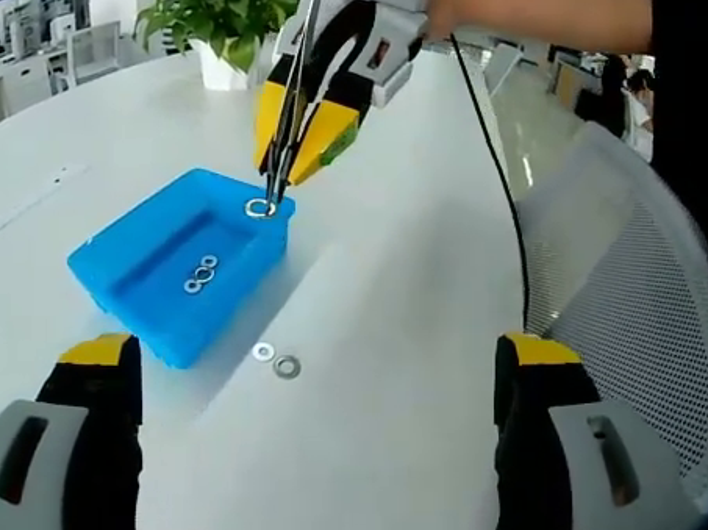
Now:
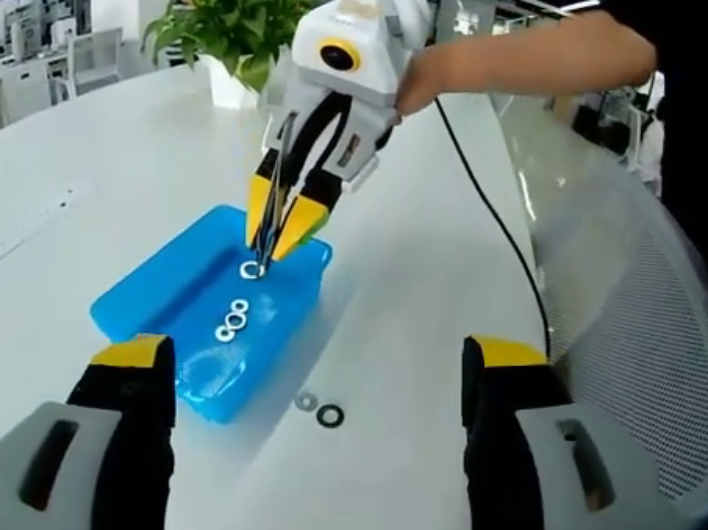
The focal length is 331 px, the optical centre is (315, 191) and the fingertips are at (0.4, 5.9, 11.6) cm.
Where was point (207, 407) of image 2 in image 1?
[168, 353]
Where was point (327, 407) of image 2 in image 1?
[285, 357]
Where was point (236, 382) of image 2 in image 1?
[198, 330]
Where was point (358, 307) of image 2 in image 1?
[325, 265]
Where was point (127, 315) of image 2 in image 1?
[104, 267]
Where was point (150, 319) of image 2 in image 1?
[126, 274]
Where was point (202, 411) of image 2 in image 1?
[163, 357]
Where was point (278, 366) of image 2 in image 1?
[239, 315]
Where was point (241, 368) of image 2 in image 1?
[203, 317]
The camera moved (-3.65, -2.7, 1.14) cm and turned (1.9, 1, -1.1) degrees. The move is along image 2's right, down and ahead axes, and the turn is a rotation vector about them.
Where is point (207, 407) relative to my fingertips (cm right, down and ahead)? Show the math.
Same point in image 1: (168, 353)
Lens distortion: too large to triangulate
Estimated depth ≈ 15.0 cm
Right of the camera ≈ -6.1 cm
Down from the camera ≈ 12.2 cm
Offset = (right, down, depth) − fingertips = (-6.1, 12.2, 15.0) − (0.4, 5.9, 11.6) = (-6.5, 6.3, 3.4) cm
Between the fingers? no
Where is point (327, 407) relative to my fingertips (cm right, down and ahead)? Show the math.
Same point in image 1: (285, 357)
Lens distortion: too large to triangulate
Estimated depth ≈ 19.7 cm
Right of the camera ≈ 0.9 cm
Down from the camera ≈ 15.2 cm
Offset = (right, down, depth) − fingertips = (0.9, 15.2, 19.7) − (0.4, 5.9, 11.6) = (0.5, 9.3, 8.1) cm
Between the fingers? no
